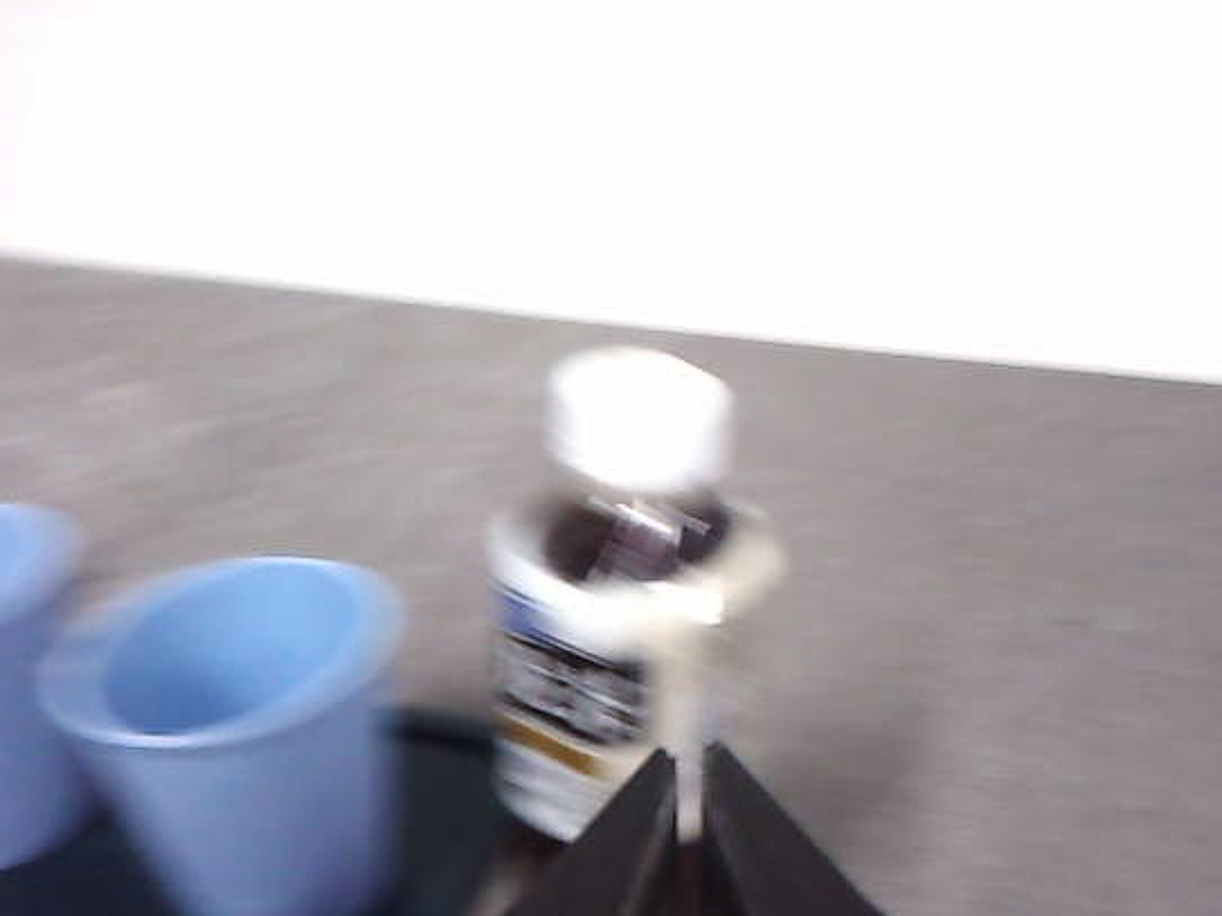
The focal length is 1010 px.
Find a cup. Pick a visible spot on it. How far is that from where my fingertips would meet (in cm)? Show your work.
Where the fingertips would meet: pixel (692, 780), depth ≈ 12.3 cm
Cup: pixel (219, 698), depth ≈ 33.3 cm
Ahead = object depth - fingertip depth = 33.3 - 12.3 = 21.0 cm
Right of the fingertips ≈ -15.3 cm
Down from the fingertips ≈ 2.3 cm
Straight-line distance = √(ahead² + right² + down²) = √(21.0² + (-15.3)² + 2.3²) = 26.1 cm
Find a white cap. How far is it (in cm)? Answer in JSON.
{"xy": [638, 417], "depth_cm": 20.3}
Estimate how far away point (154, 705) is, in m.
0.31
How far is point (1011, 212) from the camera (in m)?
0.65
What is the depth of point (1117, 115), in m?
0.61
